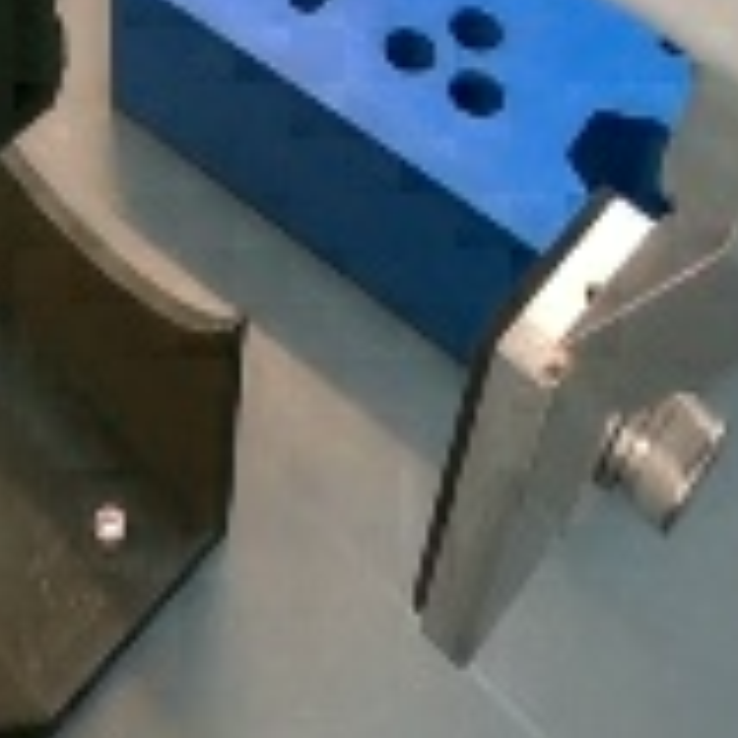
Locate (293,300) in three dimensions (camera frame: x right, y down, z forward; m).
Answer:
(-0.028, -0.018, 0.393)

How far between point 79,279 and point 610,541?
18.0 cm

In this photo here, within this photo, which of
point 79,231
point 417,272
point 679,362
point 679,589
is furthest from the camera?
point 417,272

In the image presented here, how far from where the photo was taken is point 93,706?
301 mm

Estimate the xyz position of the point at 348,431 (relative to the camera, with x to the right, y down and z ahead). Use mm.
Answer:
(-8, 16, 368)

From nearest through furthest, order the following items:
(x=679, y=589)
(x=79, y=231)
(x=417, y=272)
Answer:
1. (x=79, y=231)
2. (x=679, y=589)
3. (x=417, y=272)

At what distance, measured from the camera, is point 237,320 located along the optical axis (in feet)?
0.936

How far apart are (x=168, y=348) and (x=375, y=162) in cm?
10.0

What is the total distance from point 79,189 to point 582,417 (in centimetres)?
32.3

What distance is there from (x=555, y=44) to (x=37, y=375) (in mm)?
200

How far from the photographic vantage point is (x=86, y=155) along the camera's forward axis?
0.415 m

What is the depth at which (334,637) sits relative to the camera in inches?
12.87

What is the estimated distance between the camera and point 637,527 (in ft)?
1.205

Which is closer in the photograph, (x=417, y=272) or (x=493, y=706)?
(x=493, y=706)

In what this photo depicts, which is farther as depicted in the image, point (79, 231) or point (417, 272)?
point (417, 272)

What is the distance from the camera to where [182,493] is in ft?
1.096

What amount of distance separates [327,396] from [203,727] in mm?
104

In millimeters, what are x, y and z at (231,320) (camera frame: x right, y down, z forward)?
(-37, -9, 286)

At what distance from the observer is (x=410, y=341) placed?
0.392 m

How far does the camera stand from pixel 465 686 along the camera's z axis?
1.071 feet

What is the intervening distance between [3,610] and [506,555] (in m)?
0.219

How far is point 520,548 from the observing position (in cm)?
12.5
